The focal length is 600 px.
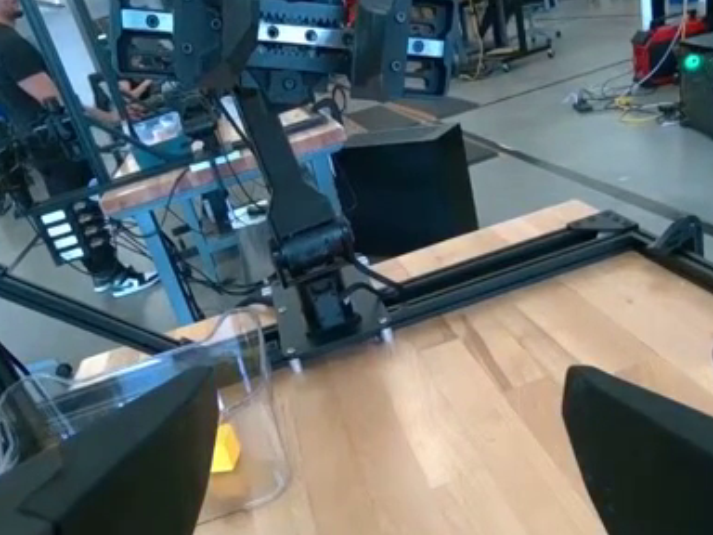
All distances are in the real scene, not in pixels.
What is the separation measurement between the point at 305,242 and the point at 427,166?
193.7cm

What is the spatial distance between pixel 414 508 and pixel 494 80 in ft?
18.586

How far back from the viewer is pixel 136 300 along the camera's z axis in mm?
2894

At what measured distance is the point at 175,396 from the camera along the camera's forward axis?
0.283 feet

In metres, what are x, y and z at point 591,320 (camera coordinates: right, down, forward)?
(0.234, 0.053, 0.599)

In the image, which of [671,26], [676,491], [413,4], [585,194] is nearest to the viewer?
[676,491]

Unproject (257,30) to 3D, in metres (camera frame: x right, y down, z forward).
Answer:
(-0.052, -0.123, 0.312)

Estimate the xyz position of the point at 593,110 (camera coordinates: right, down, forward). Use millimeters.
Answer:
(1644, -1088, 4203)

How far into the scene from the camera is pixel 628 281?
2.112 feet

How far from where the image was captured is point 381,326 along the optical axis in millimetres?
658

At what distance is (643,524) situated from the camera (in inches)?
3.27

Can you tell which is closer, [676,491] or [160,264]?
[676,491]

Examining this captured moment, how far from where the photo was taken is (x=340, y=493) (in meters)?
0.472

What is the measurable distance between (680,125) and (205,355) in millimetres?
3711

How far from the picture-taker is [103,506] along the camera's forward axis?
0.201 feet

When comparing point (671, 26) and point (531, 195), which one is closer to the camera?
point (531, 195)

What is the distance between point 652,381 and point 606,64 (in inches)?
207.52

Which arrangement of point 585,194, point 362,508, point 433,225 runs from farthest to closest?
point 585,194 > point 433,225 > point 362,508

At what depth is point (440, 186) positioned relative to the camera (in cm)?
250.5

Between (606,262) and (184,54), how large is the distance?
540mm

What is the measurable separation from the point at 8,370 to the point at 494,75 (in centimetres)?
574.6

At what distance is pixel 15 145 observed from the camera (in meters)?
1.823

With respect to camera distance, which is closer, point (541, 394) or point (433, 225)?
point (541, 394)
